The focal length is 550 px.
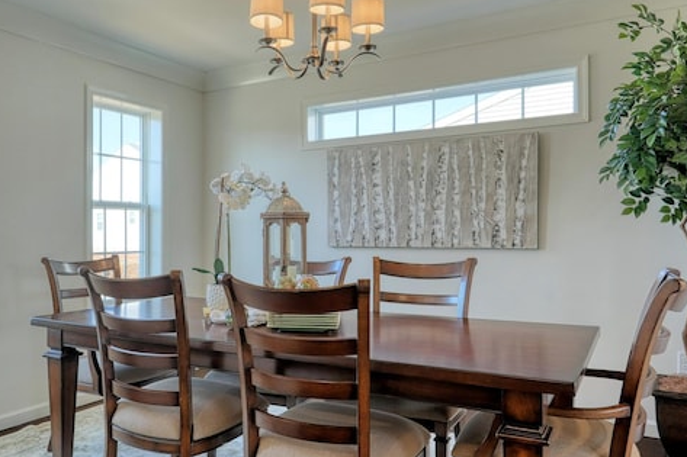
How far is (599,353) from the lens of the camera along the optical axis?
341 centimetres

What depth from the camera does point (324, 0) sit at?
7.07ft

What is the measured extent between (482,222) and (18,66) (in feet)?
10.2

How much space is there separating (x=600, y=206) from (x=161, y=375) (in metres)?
2.70

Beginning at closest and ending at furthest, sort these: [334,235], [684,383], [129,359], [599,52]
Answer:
[129,359], [684,383], [599,52], [334,235]

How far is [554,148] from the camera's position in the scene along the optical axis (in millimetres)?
3538

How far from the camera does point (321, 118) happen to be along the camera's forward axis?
4.39m

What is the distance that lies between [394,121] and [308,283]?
7.61ft

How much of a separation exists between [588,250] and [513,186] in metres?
0.59

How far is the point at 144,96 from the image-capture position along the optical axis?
4.30 metres

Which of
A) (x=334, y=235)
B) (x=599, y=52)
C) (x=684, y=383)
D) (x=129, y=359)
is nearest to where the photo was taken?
(x=129, y=359)

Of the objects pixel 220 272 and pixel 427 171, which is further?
pixel 427 171

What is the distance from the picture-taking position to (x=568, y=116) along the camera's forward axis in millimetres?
3486

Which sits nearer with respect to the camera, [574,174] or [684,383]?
[684,383]

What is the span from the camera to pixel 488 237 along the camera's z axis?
12.0 ft

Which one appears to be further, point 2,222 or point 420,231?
point 420,231

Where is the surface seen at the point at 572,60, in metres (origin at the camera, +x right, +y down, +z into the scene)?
(1.38, -1.01, 3.50)

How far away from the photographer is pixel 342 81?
4218mm

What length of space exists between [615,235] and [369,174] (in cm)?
163

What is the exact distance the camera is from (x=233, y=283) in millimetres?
1612

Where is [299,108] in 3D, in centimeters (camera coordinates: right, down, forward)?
(-35, -95, 440)

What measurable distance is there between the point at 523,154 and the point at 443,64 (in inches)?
33.3

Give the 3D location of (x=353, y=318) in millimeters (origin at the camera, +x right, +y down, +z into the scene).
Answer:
(43, 399, 2414)
